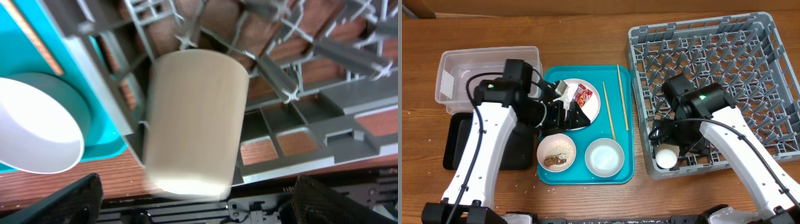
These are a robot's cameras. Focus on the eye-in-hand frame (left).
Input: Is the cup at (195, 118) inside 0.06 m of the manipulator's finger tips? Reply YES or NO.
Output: YES
